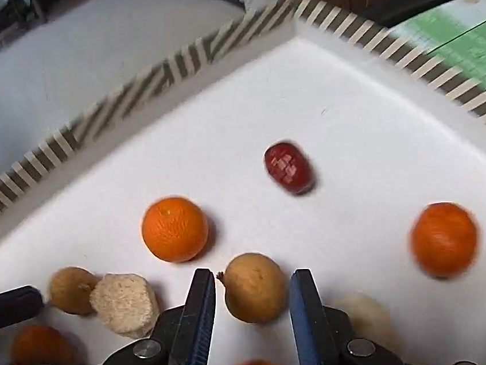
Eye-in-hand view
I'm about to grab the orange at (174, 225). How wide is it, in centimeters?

Approx. 3.1 cm

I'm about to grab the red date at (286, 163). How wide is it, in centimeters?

Approx. 1.9 cm

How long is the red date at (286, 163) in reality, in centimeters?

Approx. 2.8 cm

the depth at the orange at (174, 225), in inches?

Approx. 6.1 in

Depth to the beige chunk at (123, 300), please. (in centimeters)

Approx. 14.3 cm

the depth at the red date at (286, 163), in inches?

Approx. 6.8 in

